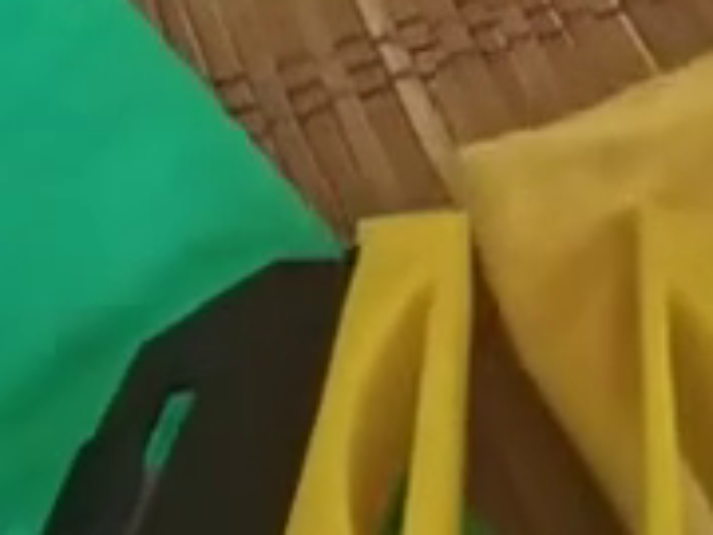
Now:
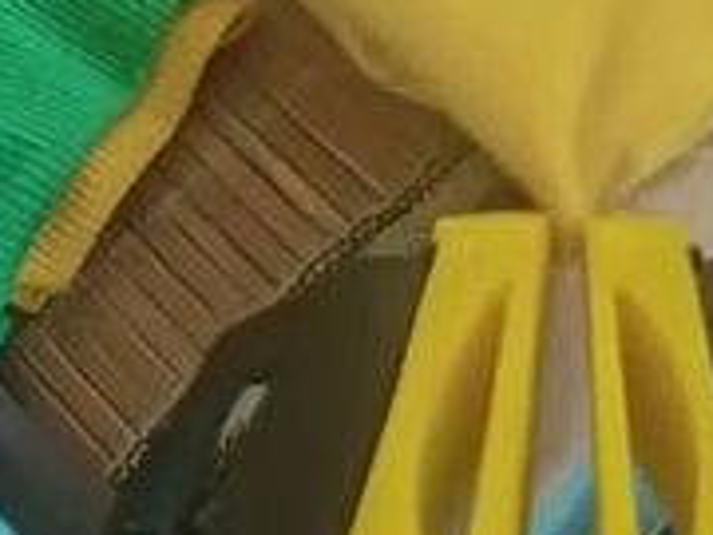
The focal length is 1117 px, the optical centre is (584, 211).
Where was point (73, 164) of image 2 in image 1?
out of view
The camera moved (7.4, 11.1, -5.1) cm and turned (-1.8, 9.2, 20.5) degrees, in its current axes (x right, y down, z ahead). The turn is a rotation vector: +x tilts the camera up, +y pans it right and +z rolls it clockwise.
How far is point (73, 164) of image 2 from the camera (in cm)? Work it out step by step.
In image 1: out of view, so can't triangulate
Estimated depth ≈ 17.2 cm
